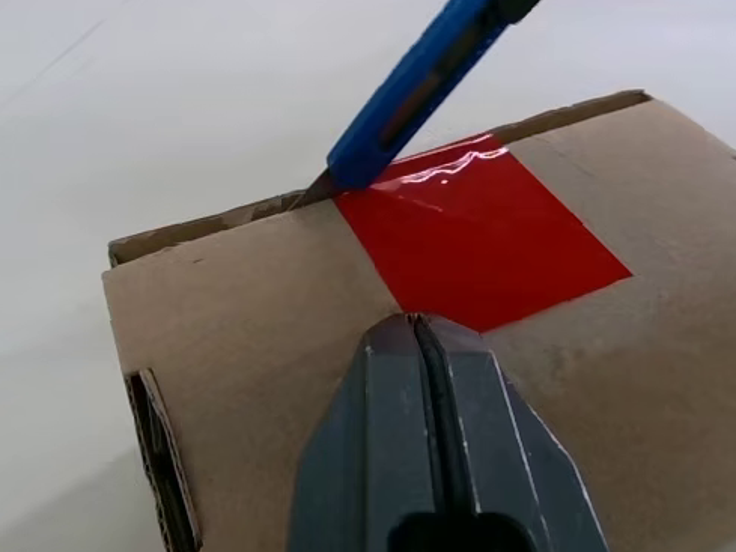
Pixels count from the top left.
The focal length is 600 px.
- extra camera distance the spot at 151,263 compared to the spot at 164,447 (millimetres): 28
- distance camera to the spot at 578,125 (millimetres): 152
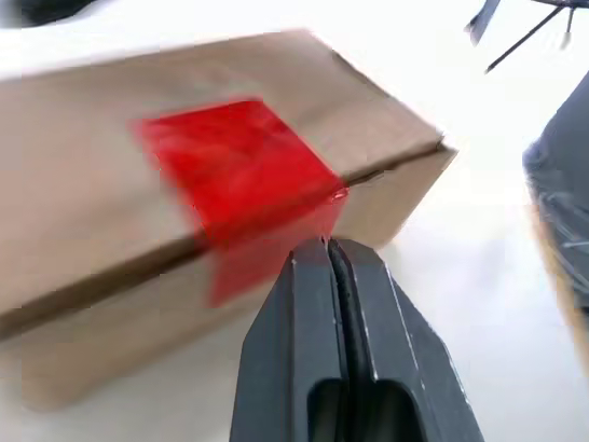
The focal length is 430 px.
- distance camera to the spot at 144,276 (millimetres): 88
